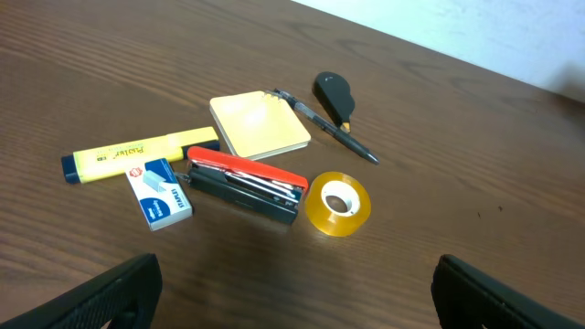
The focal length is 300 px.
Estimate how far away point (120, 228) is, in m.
0.21
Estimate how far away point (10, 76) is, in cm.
26.6
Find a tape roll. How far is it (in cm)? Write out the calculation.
Pixel: (338, 223)
Opposite edges: (314, 181), (359, 226)
Span in pixels = sqrt((359 - 314)^2 + (226 - 181)^2) = 64 px
Real span: about 5.4 cm
Distance from the camera = focal length * real span / span in pixels = 300 * 5.4 / 64 = 25.3 cm
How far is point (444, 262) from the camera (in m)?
0.09
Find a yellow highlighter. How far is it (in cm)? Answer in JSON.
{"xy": [92, 164], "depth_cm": 22.0}
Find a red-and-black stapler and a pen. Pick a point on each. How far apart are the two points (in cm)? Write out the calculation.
Red-and-black stapler: at (254, 185), depth: about 24.2 cm
Pen: at (345, 140), depth: about 32.3 cm
Difference across the image: about 9.8 cm
Depth difference = 32.3 - 24.2 = 8.1 cm
Straight-line distance = sqrt(difference across the image^2 + depth difference^2) = sqrt(9.8^2 + 8.1^2) = 12.7 cm
